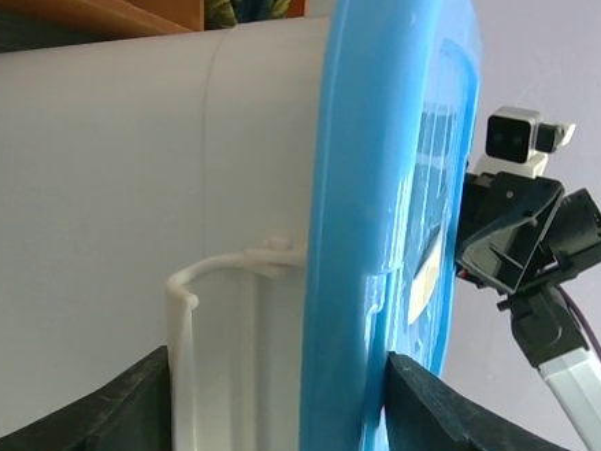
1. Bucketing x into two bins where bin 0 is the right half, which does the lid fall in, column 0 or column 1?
Column 0
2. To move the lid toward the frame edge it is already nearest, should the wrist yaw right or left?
Left
